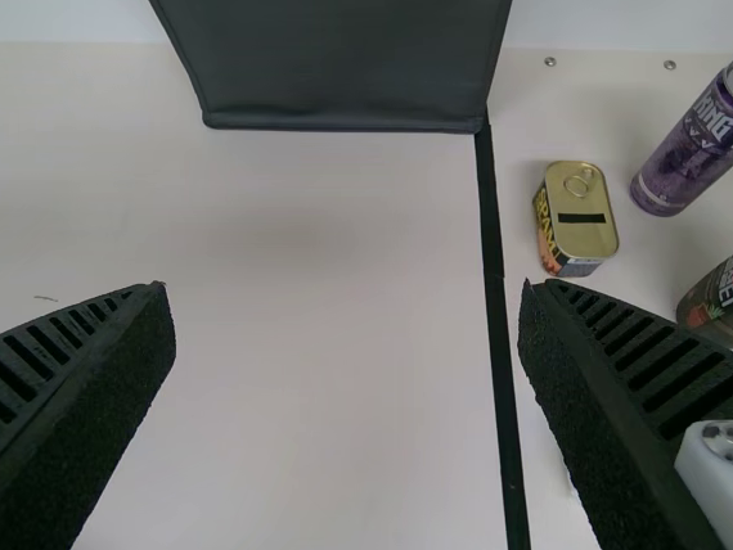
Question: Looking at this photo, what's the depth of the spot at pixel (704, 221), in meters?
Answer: 0.490 m

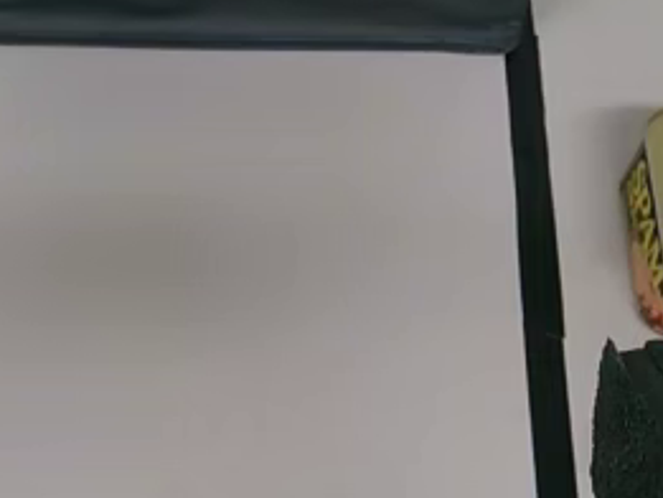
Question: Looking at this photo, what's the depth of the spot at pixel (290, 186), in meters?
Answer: 0.506 m

